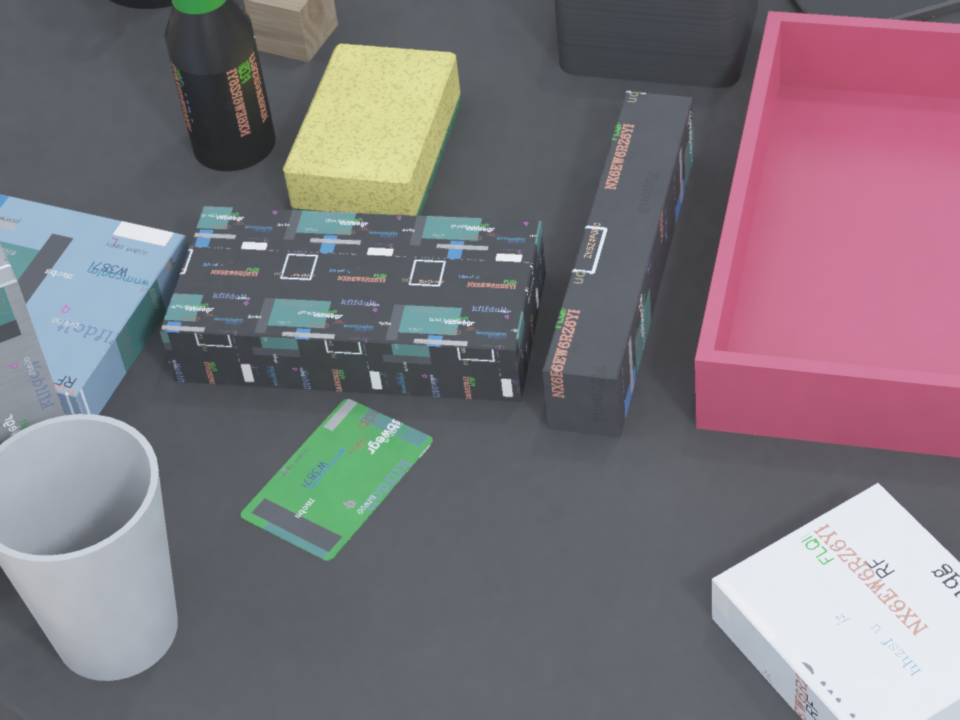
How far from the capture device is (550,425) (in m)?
1.009

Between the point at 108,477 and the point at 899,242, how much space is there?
421 mm

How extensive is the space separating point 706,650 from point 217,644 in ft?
0.716

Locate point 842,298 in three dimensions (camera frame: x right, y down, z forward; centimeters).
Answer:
(18.1, -3.1, 104.9)

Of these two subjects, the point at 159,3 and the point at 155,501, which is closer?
the point at 155,501

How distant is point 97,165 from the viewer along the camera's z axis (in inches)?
46.21

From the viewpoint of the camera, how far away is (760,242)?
3.547ft

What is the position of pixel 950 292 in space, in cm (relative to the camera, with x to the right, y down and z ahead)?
(23.4, -3.4, 104.5)

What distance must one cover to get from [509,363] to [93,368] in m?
0.205

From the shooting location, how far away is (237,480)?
39.65 inches

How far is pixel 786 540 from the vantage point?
91.5 cm

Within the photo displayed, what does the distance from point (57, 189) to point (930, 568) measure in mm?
534

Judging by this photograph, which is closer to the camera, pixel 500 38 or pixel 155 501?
pixel 155 501

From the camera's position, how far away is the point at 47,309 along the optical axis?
3.477 ft

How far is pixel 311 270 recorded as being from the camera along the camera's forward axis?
1045 millimetres

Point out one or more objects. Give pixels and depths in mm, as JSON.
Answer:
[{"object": "box", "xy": [619, 267], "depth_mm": 1021}, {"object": "card", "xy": [336, 479], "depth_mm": 1001}]

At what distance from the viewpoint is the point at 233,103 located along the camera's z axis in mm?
1127

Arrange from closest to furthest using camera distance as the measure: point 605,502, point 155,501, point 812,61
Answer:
point 155,501
point 605,502
point 812,61
